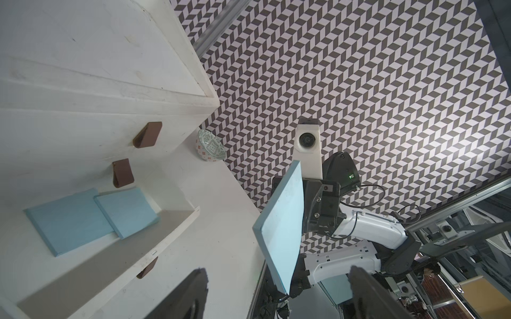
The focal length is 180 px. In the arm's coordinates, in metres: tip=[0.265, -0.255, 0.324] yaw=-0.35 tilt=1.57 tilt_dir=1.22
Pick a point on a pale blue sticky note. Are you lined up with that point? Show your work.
Pale blue sticky note: pixel (126, 209)
Going straight down, the gripper lands: below the image
Gap right in the image ≈ -0.078 m
Gap up in the image ≈ 0.200 m
Image right, in the arm's axes = (cos(yaw), sin(yaw)) = (cos(-0.35), sin(-0.35)) = (0.939, -0.343)
Image up, in the arm's axes = (-sin(yaw), cos(yaw)) = (0.343, 0.939)
Move = gap right × image right + gap up × image up = -0.078 × (0.939, -0.343) + 0.200 × (0.343, 0.939) = (-0.005, 0.215) m
Target = tip + move = (0.265, -0.255) + (-0.005, 0.215) = (0.260, -0.040) m
Length of the move = √((-0.005)² + 0.215²) = 0.215 m
Lined up (within 0.02 m)? 0.215 ≥ 0.02, so no
